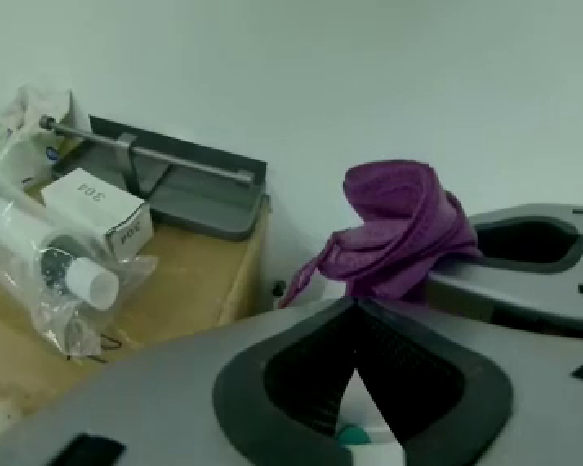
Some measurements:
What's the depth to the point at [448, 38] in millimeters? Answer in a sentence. From where the picture was taken, the point at [448, 38] is about 185 mm away.
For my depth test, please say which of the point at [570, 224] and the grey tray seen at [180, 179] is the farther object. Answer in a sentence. Of the point at [570, 224] and the grey tray seen at [180, 179], the one sitting further away is the grey tray seen at [180, 179].
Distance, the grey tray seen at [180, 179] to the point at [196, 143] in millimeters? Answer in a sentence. From the grey tray seen at [180, 179] to the point at [196, 143] it is 54 mm.
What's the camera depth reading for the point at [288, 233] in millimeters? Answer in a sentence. The camera sees the point at [288, 233] at a depth of 411 mm.
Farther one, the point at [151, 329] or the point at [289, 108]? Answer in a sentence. In this photo, of the point at [151, 329] and the point at [289, 108], the more distant one is the point at [289, 108].
